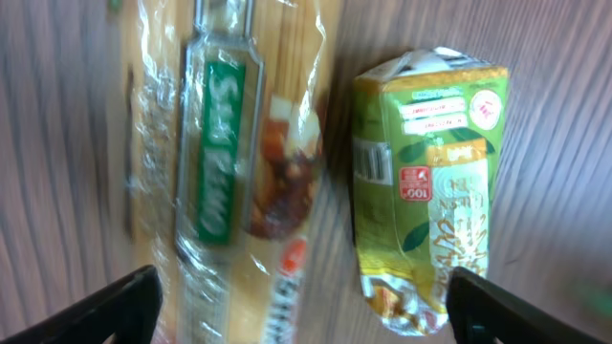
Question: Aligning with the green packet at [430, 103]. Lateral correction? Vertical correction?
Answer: 4.9 cm to the right, 4.5 cm up

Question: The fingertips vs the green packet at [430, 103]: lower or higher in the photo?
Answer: lower

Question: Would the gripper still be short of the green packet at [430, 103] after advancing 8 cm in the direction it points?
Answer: no

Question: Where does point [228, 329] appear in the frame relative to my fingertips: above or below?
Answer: below

